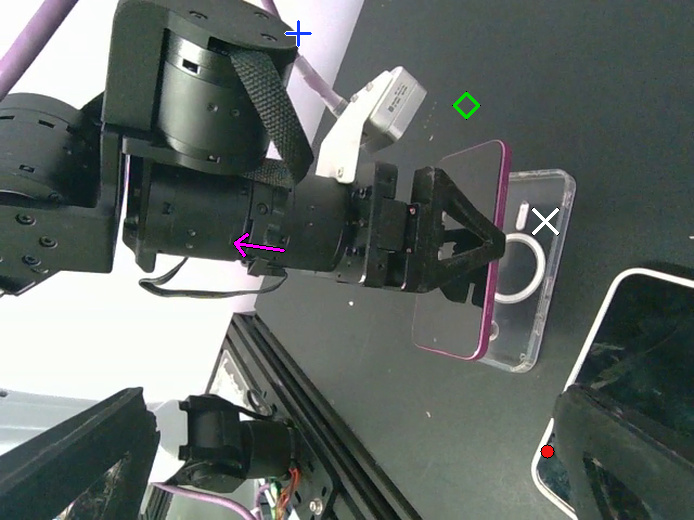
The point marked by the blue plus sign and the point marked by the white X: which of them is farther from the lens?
the point marked by the blue plus sign
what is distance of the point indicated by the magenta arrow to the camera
21.6 cm
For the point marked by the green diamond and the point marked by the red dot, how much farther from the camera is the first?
14.5 cm
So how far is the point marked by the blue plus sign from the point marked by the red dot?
66.5 cm
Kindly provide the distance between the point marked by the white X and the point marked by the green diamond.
15.9 cm
